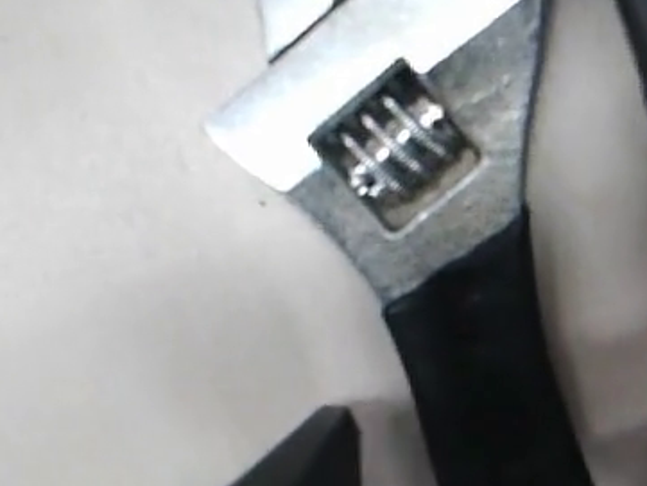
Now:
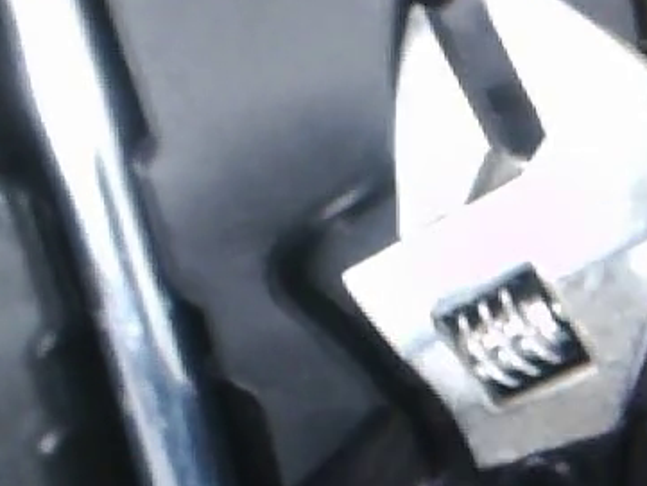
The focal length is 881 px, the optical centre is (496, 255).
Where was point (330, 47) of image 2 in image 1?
out of view
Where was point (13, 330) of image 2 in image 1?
out of view
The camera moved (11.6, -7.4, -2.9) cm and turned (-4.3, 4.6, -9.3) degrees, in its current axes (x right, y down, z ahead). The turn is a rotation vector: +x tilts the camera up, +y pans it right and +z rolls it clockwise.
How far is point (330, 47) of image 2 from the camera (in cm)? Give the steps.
Same point in image 1: out of view, so can't triangulate
Depth ≈ 11.7 cm
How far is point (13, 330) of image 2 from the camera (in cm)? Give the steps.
Same point in image 1: out of view, so can't triangulate
Depth ≈ 11.9 cm
